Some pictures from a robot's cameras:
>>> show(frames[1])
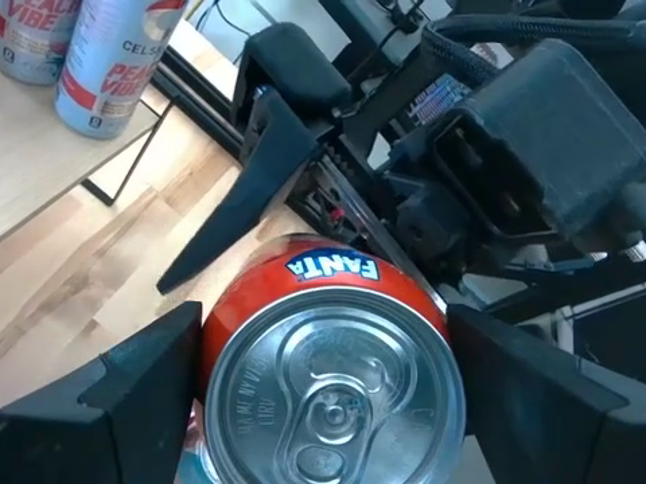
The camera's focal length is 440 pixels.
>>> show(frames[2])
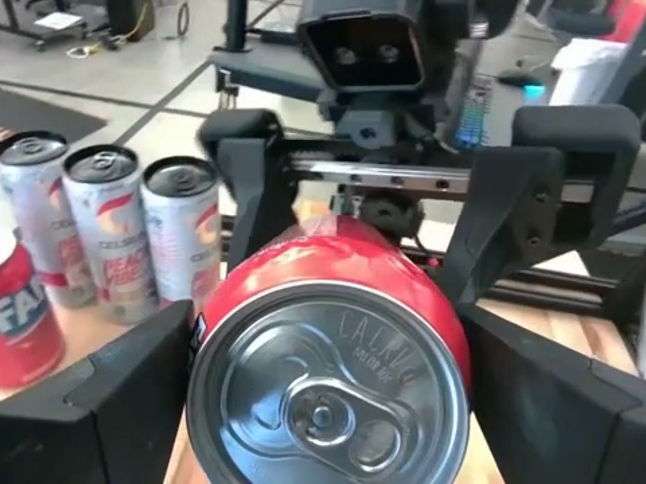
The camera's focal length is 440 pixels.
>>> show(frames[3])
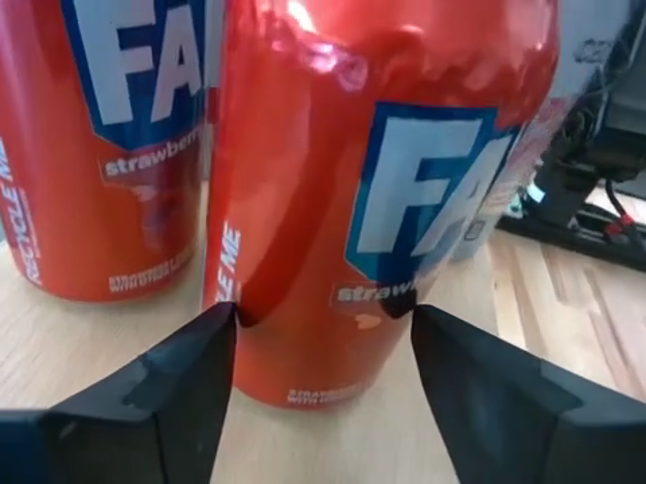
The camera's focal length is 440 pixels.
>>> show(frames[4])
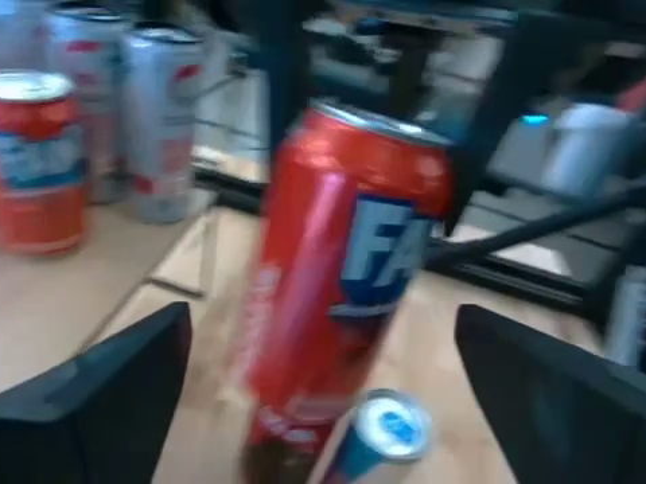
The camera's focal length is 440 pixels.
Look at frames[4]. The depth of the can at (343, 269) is 6.0 in.
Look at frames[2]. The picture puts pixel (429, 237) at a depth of 30.8 in.
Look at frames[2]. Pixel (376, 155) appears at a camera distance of 7.9 in.
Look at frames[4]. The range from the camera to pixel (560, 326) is 25.6 in.
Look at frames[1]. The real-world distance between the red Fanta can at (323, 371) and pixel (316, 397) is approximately 0.2 in.
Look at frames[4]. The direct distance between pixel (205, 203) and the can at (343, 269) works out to 11.8 in.
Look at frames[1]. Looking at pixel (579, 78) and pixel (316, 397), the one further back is pixel (579, 78).
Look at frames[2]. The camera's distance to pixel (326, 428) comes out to 3.4 in.
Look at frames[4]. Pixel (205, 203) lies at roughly 16.6 in from the camera.
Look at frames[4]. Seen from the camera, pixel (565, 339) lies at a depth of 24.7 in.
